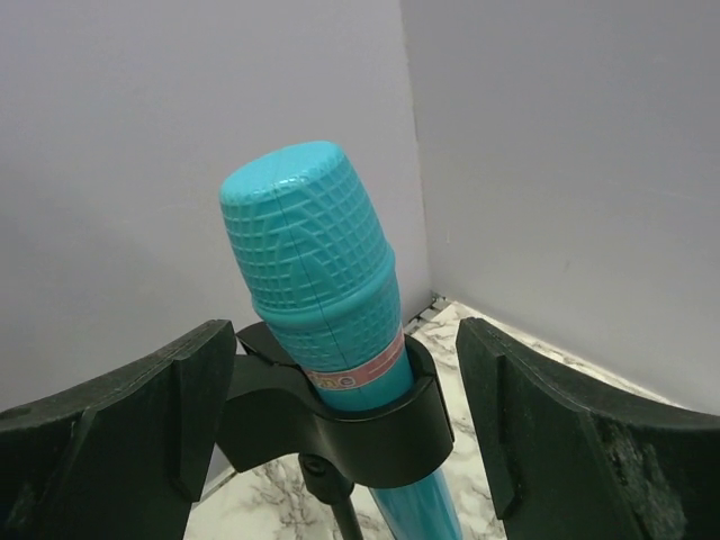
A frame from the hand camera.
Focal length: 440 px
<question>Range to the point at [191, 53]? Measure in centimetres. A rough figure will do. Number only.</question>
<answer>37</answer>
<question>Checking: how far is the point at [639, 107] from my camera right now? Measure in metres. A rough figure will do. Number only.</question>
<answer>0.38</answer>
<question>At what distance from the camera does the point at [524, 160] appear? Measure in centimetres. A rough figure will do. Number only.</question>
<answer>49</answer>
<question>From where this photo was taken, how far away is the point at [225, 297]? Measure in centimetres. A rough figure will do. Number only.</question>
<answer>48</answer>
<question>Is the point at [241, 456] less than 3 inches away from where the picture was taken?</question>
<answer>Nope</answer>
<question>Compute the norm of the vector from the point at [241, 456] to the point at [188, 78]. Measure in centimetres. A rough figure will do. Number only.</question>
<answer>33</answer>
